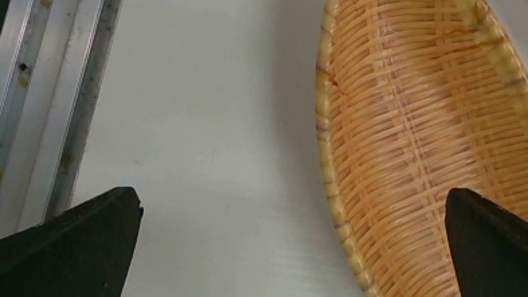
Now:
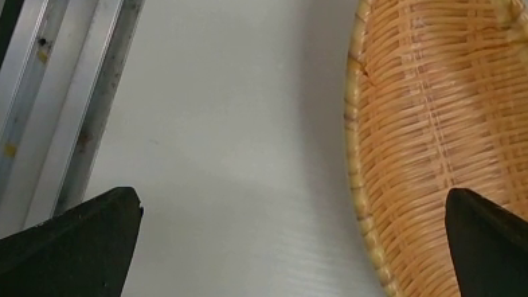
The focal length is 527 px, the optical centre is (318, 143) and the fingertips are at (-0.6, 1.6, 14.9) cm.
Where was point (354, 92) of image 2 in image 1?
[324, 102]
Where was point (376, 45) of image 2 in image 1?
[345, 54]
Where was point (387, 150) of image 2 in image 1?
[363, 156]
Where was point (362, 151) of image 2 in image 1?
[336, 159]
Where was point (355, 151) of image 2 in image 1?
[328, 160]
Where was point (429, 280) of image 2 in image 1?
[411, 282]
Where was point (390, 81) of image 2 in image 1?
[362, 88]
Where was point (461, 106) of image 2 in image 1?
[435, 109]
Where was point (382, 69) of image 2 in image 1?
[353, 77]
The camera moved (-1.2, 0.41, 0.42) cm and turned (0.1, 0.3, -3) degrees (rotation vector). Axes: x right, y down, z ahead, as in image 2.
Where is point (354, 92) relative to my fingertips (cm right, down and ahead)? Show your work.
In image 1: (324, 102)
Lens distortion: small
Without the rotation = (324, 102) rotated by (-0.1, -0.3, 3) degrees = (323, 103)
Disparity in x = 323 - 354 = -31 px
Pixels from centre = 323 - 318 = 5 px
Depth = (focal length * move right - pixels from centre * move ahead) / disparity = (527 * (-1.2) - 5 * 0.42) / (-31) = (-632.4 - 2.1) / (-31) = -634.5 / (-31) = 20.5 cm
Right of the camera = (x - centre x) * depth / focal length = (354 - 318) * 20.5 / 527 = 1.4 cm
Down from the camera = (y - centre y) * depth / focal length = (92 - 143) * 20.5 / 527 = -2.0 cm
Offset = (right, down, depth) - fingertips = (1.4, -2.0, 20.5) - (-0.6, 1.6, 14.9) = (2.0, -3.6, 5.6) cm
Between the fingers? no
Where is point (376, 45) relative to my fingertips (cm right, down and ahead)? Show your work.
In image 1: (345, 54)
Lens distortion: small
Without the rotation = (345, 54) rotated by (-0.1, -0.3, 3) degrees = (347, 56)
Disparity in x = 347 - 376 = -29 px
Pixels from centre = 347 - 318 = 29 px
Depth = (focal length * move right - pixels from centre * move ahead) / disparity = (527 * (-1.2) - 29 * 0.42) / (-29) = (-632.4 - 12.18) / (-29) = -644.58 / (-29) = 22.2 cm
Right of the camera = (x - centre x) * depth / focal length = (376 - 318) * 22.2 / 527 = 2.4 cm
Down from the camera = (y - centre y) * depth / focal length = (45 - 143) * 22.2 / 527 = -4.1 cm
Offset = (right, down, depth) - fingertips = (2.4, -4.1, 22.2) - (-0.6, 1.6, 14.9) = (3.0, -5.7, 7.3) cm
Between the fingers? no
